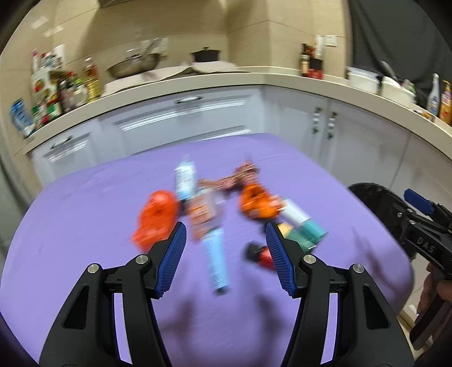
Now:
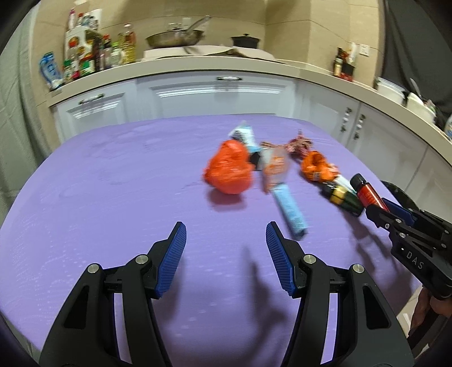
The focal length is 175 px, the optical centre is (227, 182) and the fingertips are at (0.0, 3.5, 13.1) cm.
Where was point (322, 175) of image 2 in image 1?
[262, 211]
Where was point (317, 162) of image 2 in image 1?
[256, 196]
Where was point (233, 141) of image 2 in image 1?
[162, 191]
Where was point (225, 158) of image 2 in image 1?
[147, 216]
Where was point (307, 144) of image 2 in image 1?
[250, 173]
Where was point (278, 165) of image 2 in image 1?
[201, 215]
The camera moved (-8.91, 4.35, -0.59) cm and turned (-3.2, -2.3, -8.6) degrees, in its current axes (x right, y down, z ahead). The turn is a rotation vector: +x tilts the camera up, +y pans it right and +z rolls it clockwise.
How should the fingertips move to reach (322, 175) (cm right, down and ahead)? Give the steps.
In image 1: (262, 211)
Lens distortion: too large to triangulate
Estimated depth ≈ 22.3 cm
Right of the camera ≈ 13.6 cm
Down from the camera ≈ -1.1 cm
Offset = (right, down, depth) − fingertips = (13.6, -1.1, 22.3) − (0.0, 3.5, 13.1) = (13.6, -4.6, 9.2) cm
Between the fingers? no
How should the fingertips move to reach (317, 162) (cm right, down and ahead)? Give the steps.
In image 1: (256, 196)
Lens distortion: too large to triangulate
Estimated depth ≈ 23.4 cm
Right of the camera ≈ 13.4 cm
Down from the camera ≈ -3.1 cm
Offset = (right, down, depth) − fingertips = (13.4, -3.1, 23.4) − (0.0, 3.5, 13.1) = (13.4, -6.6, 10.3) cm
Between the fingers? no
